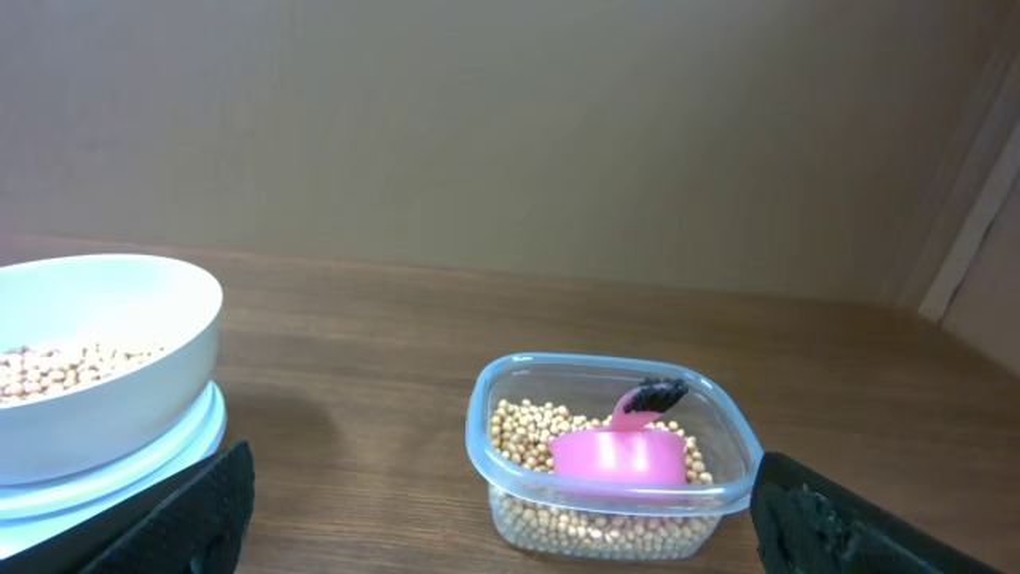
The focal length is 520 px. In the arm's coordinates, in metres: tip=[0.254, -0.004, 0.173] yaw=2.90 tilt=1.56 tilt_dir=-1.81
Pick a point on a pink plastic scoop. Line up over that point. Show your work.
Pink plastic scoop: at (622, 453)
Spot straight below the gripper: below the image
Offset right in the image: about 0.068 m
Offset up in the image: about 0.128 m
Image right, in the arm's axes = (cos(yaw), sin(yaw)) = (cos(2.90), sin(2.90)) = (-0.971, 0.239)
Image up, in the arm's axes = (-sin(yaw), cos(yaw)) = (-0.239, -0.971)
Move = offset right * image right + offset up * image up = 0.068 * (-0.971, 0.239) + 0.128 * (-0.239, -0.971) = (-0.097, -0.108) m
New position = tip + move = (0.254, -0.004) + (-0.097, -0.108) = (0.157, -0.112) m
Length of the move = sqrt((-0.097)^2 + (-0.108)^2) = 0.145 m
Already lined up (within 0.02 m)? 0.145 >= 0.02, so no
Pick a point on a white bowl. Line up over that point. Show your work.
White bowl: at (90, 297)
Spot straight below the gripper: below the image
Offset right in the image: about -0.271 m
Offset up in the image: about 0.233 m
Image right, in the arm's axes = (cos(yaw), sin(yaw)) = (cos(2.90), sin(2.90)) = (-0.971, 0.239)
Image up, in the arm's axes = (-sin(yaw), cos(yaw)) = (-0.239, -0.971)
Move = offset right * image right + offset up * image up = -0.271 * (-0.971, 0.239) + 0.233 * (-0.239, -0.971) = (0.207, -0.291) m
New position = tip + move = (0.254, -0.004) + (0.207, -0.291) = (0.461, -0.295) m
Length of the move = sqrt(0.207^2 + (-0.291)^2) = 0.357 m
Already lined up (within 0.02 m)? 0.357 >= 0.02, so no
